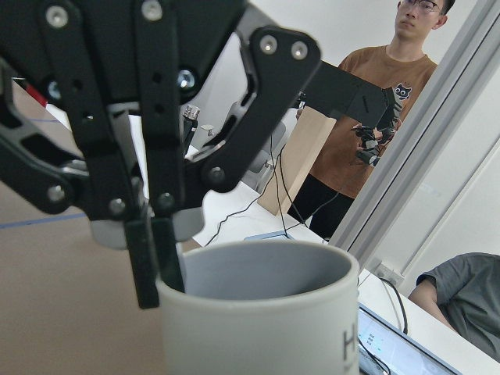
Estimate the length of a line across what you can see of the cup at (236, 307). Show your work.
True span ≈ 7.5 cm
Opposite edges: (161, 307), (357, 307)
Span in pixels = 357 − 161 = 196 px
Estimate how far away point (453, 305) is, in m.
1.34
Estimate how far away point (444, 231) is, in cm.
220.6
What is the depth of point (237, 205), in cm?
125.7
